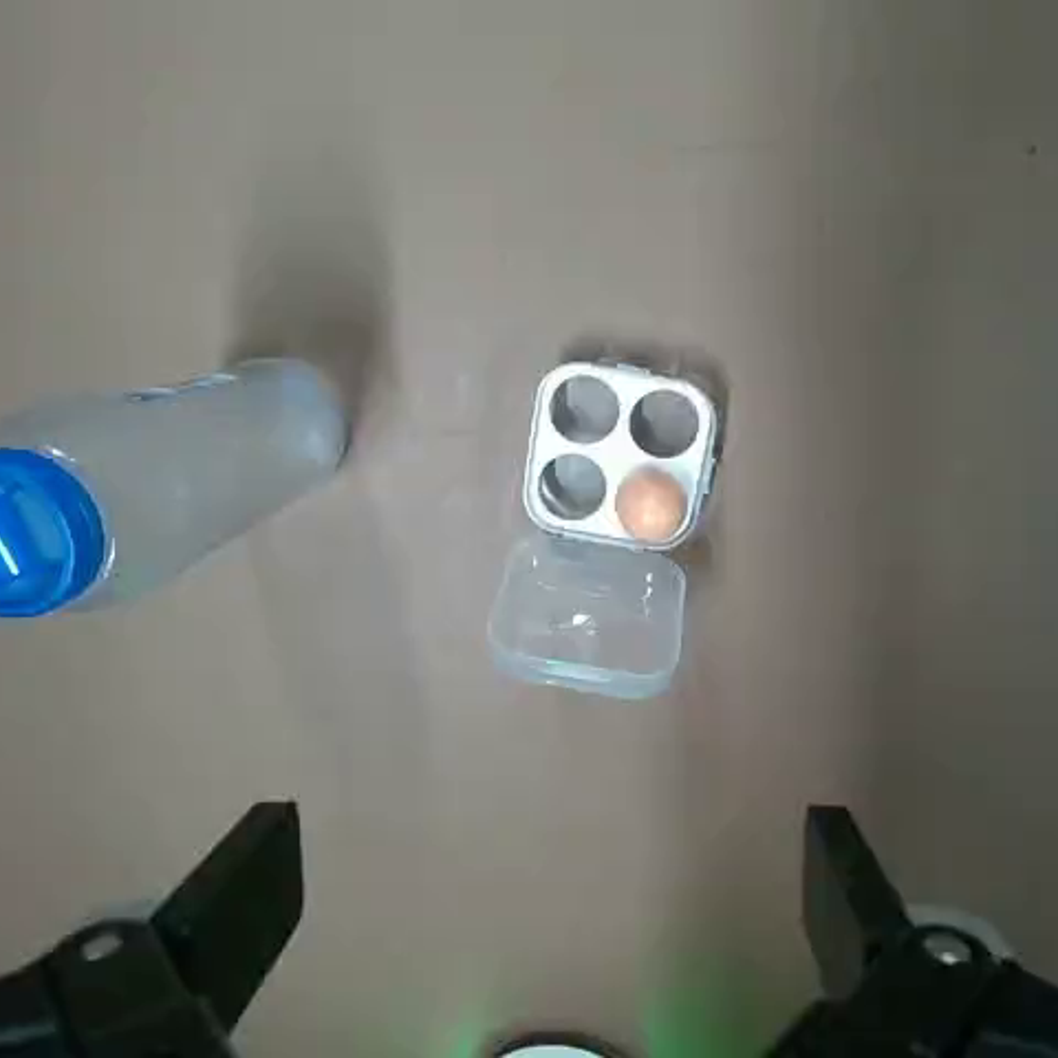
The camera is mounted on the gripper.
What would you say the width of the brown egg is? Measure in centimetres.
Answer: Roughly 4.2 cm
What does the egg carton at pixel (607, 419) measure across? Measure in centimetres.
Answer: Roughly 10.9 cm
